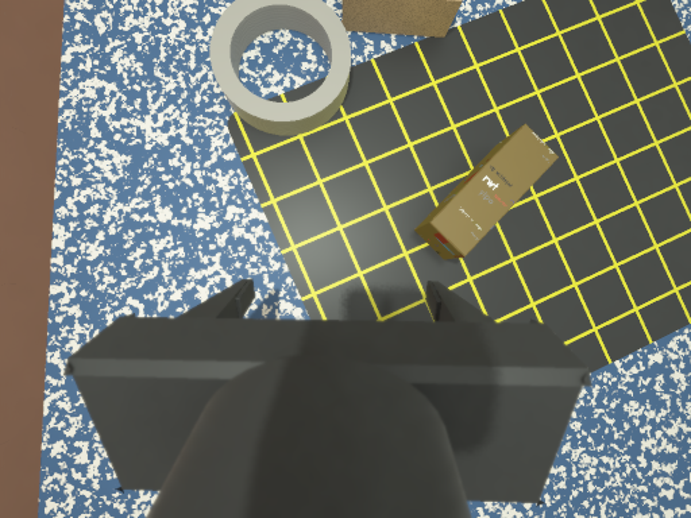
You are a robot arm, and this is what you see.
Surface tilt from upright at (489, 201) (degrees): 90°
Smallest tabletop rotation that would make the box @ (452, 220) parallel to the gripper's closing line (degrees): 46°
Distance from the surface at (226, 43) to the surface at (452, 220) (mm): 211 millimetres
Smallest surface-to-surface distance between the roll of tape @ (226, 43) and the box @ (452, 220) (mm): 114 millimetres
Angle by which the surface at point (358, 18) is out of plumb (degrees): 0°
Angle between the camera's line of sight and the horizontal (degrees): 86°
